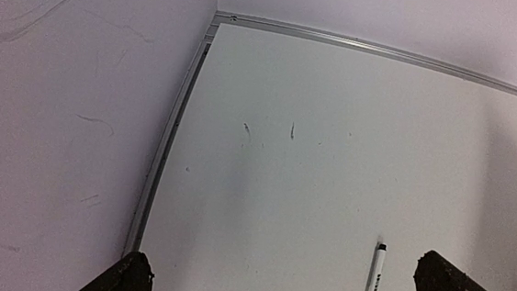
- In this gripper-camera shot, is the marker at pixel (374,281) positioned more than 10 centimeters from the fingertips, measured point to point? (yes/no)
- Yes.
- What lateral direction in this image must the whiteboard at pixel (317,151) travel to become aligned with the gripper?
- Left.
- Which direction on screen, down or up, brings the marker at pixel (374,281) to the whiteboard at pixel (317,151)?
- Up.
